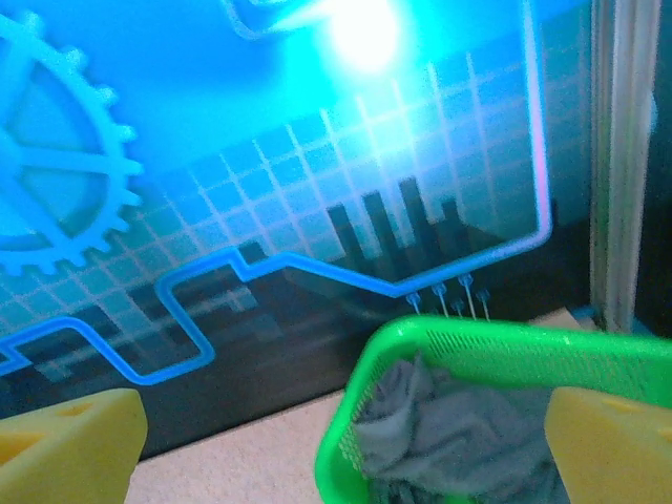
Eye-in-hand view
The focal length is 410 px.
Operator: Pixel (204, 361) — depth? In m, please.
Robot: 0.566 m
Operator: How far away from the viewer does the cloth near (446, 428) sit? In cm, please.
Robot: 47.0 cm
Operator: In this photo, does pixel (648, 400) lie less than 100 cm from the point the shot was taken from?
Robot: yes
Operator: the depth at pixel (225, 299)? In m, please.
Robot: 0.515 m
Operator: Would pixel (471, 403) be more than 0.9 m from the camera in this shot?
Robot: no
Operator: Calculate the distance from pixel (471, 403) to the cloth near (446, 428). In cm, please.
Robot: 4.4 cm
